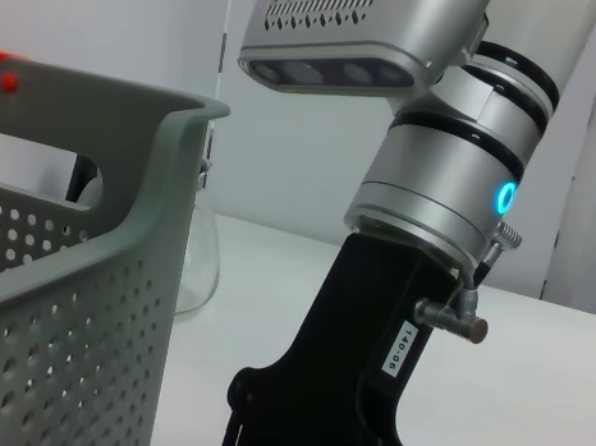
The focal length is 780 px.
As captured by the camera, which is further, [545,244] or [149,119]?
[545,244]

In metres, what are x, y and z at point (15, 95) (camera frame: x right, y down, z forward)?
(-0.132, -0.060, 0.359)

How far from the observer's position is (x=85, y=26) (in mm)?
654

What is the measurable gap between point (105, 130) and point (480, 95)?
0.533 feet

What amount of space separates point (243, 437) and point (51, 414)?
93 mm

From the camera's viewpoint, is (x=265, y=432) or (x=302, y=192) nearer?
(x=265, y=432)

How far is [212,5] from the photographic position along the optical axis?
887mm

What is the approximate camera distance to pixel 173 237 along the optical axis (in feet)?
0.95

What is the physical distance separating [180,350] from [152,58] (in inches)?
14.17

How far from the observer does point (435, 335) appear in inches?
26.00

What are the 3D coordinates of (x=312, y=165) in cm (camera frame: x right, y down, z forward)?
(1.7, -6.6, 89.6)

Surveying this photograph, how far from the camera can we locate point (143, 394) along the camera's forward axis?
0.30 meters

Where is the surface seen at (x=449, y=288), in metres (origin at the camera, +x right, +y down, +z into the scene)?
(0.055, 0.024, 0.289)

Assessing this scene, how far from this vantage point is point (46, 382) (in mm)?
222

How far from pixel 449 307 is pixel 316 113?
2.013 ft

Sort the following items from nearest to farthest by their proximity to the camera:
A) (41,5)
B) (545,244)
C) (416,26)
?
(416,26)
(41,5)
(545,244)

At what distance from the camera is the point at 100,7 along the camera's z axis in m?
0.67

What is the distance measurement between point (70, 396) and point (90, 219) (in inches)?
5.32

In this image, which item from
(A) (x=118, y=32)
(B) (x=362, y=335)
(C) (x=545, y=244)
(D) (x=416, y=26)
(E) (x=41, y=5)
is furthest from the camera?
(C) (x=545, y=244)

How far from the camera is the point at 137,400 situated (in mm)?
296

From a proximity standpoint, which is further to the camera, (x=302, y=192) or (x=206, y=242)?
(x=302, y=192)

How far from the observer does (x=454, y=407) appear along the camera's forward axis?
53.6 cm

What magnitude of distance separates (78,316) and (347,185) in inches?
26.58
